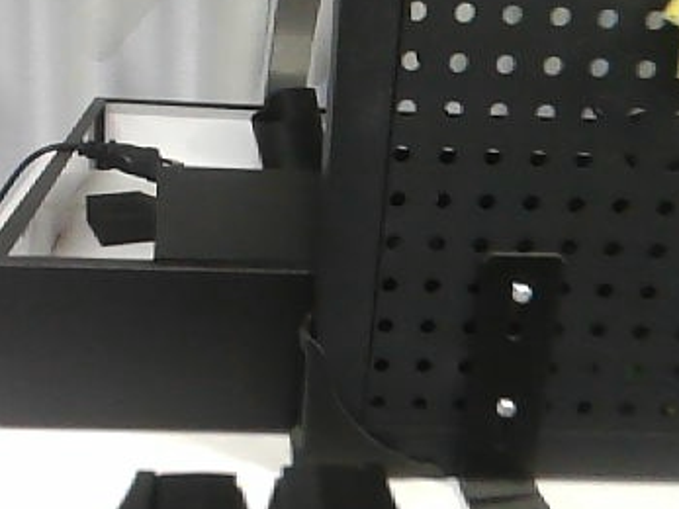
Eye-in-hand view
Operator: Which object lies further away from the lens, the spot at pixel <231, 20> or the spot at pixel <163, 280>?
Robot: spot at pixel <231, 20>
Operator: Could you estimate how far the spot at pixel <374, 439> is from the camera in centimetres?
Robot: 37.3
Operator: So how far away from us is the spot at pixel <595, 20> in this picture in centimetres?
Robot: 33.4
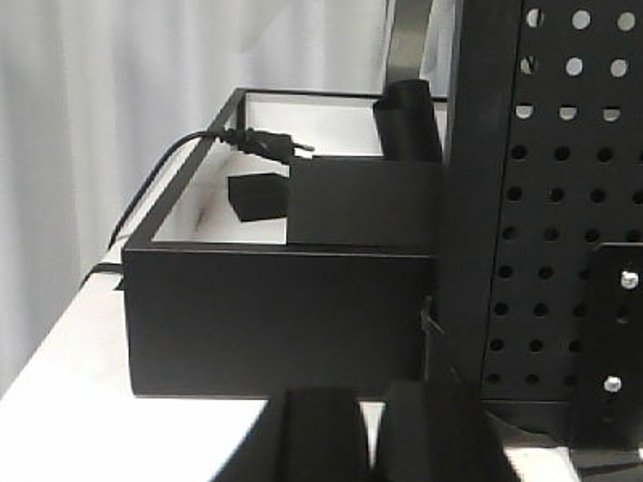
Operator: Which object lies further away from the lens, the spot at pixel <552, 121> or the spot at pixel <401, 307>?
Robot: spot at pixel <401, 307>
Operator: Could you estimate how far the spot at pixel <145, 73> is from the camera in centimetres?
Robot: 102.4
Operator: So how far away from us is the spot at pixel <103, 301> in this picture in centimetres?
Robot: 45.8
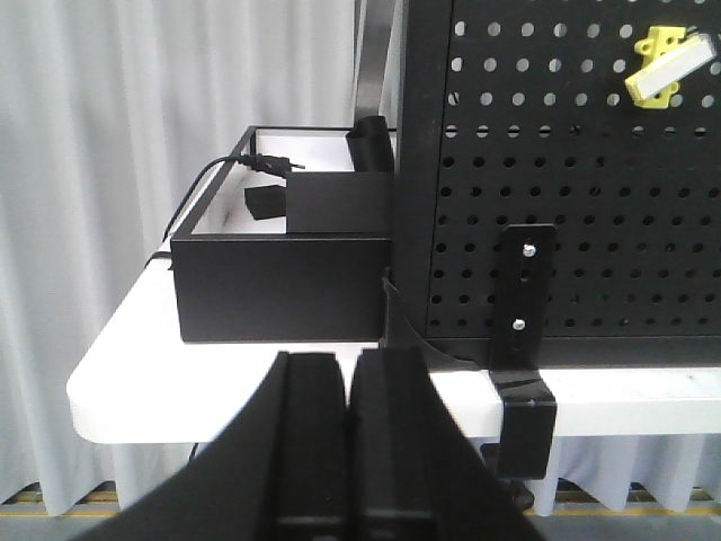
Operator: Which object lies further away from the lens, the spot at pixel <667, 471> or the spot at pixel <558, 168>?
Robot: spot at pixel <667, 471>
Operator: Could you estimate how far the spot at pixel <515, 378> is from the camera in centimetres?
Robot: 32.7
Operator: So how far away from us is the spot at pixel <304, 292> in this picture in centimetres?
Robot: 34.9
